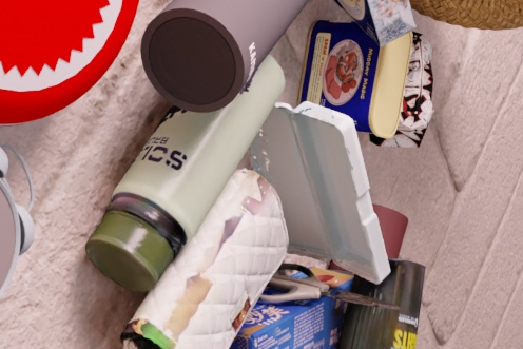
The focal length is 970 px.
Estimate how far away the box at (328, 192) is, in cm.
93.4
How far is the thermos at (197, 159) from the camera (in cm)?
81.8
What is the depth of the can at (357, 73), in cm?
99.4
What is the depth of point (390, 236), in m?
1.095
